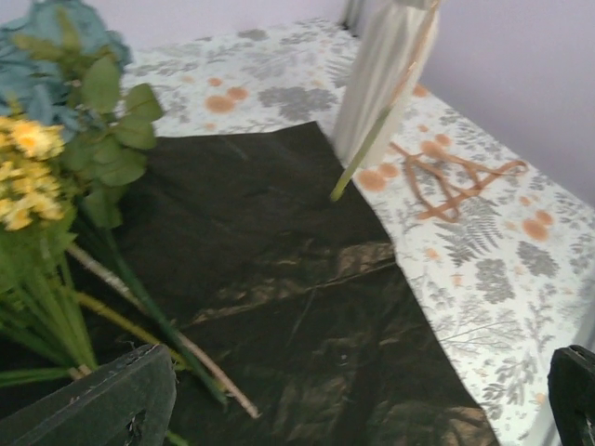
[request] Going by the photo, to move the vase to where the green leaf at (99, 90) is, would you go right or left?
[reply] left
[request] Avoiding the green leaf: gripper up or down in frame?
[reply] down
